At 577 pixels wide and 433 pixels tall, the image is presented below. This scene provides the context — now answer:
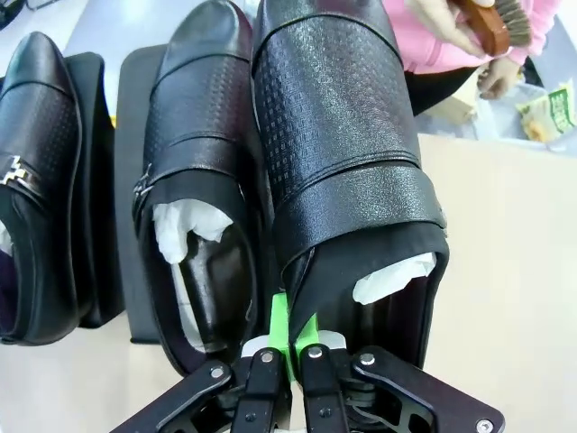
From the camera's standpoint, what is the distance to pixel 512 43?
0.720ft

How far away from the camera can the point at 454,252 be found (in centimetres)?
33.9

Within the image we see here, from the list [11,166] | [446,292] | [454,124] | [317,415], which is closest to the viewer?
[317,415]

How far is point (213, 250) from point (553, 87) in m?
2.221

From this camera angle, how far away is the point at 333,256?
0.336 ft

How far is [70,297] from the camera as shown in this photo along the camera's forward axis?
0.208 meters

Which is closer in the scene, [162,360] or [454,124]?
[162,360]

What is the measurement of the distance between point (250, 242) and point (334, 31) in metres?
0.111

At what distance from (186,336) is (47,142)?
178 millimetres

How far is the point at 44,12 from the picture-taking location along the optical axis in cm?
140.8

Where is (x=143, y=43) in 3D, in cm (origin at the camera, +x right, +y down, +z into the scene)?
(-73.7, -89.4, 135.8)

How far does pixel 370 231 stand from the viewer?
100 mm

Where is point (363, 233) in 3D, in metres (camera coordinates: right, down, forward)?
(0.023, 0.003, 0.101)

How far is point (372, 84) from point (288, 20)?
4.9 cm

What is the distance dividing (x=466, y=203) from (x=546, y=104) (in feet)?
5.102

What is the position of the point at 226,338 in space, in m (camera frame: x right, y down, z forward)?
(-0.044, 0.080, 0.212)

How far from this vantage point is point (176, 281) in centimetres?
21.5

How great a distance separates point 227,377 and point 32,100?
25.4 cm

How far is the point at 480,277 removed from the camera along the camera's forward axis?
1.100ft

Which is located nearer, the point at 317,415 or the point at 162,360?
the point at 317,415

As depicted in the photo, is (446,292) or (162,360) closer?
(162,360)

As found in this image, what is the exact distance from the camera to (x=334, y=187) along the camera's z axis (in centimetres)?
10.5

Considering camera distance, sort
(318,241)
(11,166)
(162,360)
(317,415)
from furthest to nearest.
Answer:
1. (162,360)
2. (11,166)
3. (318,241)
4. (317,415)
